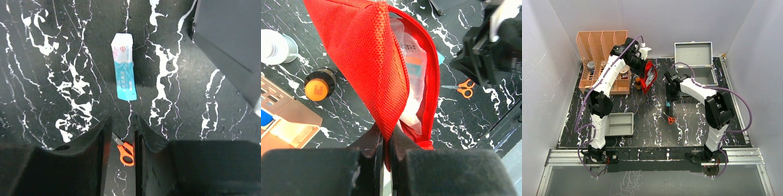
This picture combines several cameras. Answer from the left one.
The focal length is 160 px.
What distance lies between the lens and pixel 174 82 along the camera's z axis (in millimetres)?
177

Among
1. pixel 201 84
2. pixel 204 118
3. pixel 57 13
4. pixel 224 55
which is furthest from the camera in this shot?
pixel 204 118

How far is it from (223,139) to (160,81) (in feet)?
0.398

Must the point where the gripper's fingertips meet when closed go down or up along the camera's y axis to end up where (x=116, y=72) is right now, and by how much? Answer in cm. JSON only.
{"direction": "up", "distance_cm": 4.6}

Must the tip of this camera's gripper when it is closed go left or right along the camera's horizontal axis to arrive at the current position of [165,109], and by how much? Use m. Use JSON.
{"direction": "right", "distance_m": 0.051}

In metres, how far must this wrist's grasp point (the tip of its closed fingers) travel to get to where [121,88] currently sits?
0.046

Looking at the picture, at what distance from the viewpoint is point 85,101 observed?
205mm

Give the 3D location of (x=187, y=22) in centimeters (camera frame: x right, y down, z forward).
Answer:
(5.2, -7.0, 14.5)

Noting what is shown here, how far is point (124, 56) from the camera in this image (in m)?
0.160

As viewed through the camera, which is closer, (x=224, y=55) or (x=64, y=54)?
(x=224, y=55)

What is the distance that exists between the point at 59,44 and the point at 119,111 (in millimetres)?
103

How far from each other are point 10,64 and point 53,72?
5.3 cm

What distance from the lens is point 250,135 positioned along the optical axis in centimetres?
20.2

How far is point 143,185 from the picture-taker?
70mm

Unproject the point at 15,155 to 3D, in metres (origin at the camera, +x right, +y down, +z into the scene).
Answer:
(-0.023, 0.011, 0.032)

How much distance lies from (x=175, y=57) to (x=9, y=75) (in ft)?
0.658

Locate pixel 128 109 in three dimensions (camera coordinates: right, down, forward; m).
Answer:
(-0.003, 0.013, 0.204)

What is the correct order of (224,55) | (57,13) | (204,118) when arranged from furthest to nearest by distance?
1. (204,118)
2. (57,13)
3. (224,55)

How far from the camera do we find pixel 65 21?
0.157m

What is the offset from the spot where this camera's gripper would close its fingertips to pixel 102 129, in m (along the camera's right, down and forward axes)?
(-0.010, 0.003, -0.047)

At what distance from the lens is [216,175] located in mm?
30

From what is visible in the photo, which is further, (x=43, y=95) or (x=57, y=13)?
(x=43, y=95)

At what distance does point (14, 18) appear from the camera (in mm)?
161

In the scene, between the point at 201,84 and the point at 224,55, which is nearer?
the point at 224,55

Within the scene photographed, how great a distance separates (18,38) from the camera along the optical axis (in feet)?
0.563

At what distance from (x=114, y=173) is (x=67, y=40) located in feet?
0.742

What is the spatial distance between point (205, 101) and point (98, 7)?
0.493 feet
